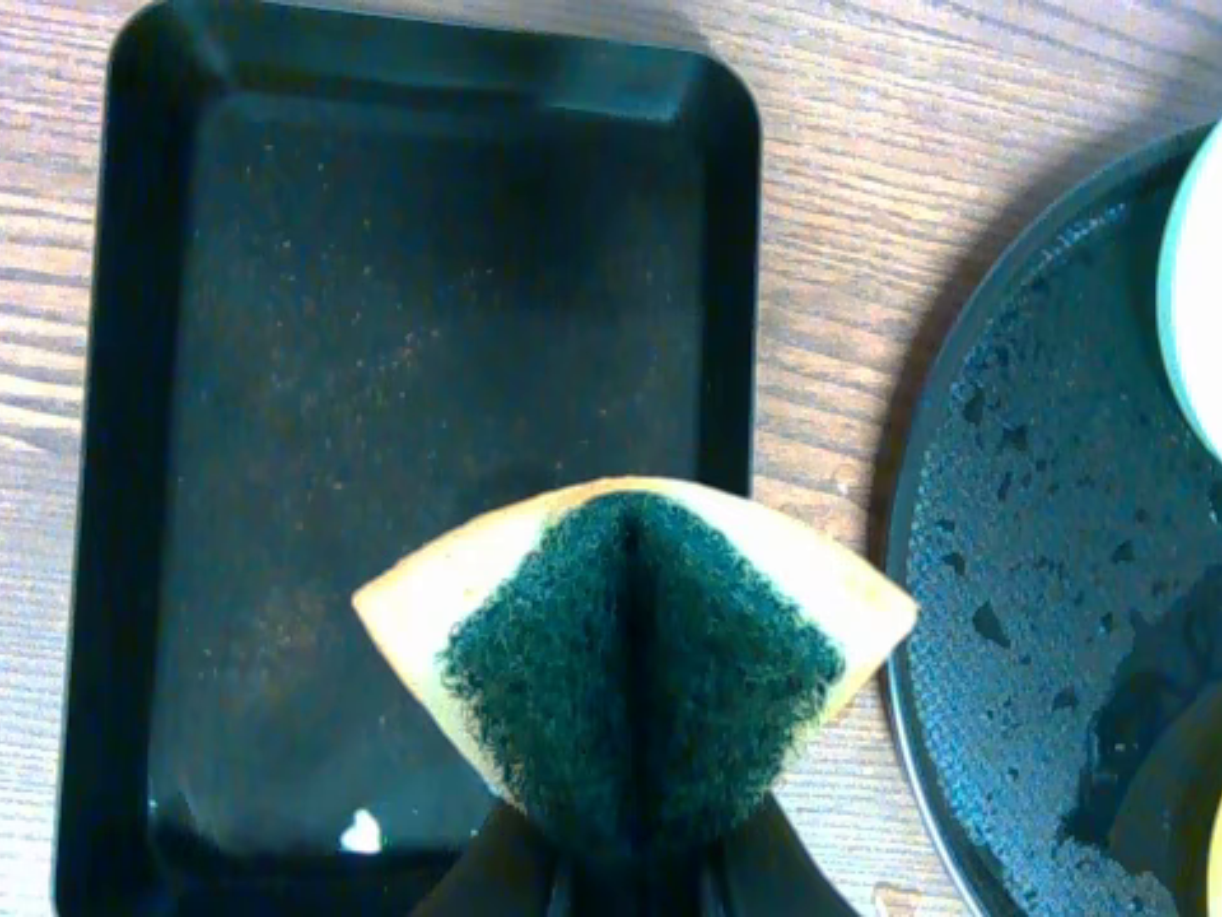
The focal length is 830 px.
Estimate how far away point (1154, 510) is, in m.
0.309
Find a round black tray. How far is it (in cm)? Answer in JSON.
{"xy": [1144, 610], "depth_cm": 30.7}
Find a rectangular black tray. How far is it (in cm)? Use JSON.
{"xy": [426, 329], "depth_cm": 27.7}
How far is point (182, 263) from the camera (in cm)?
26.6
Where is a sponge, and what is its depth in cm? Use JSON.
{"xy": [630, 635], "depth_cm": 7.0}
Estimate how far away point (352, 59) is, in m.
0.264
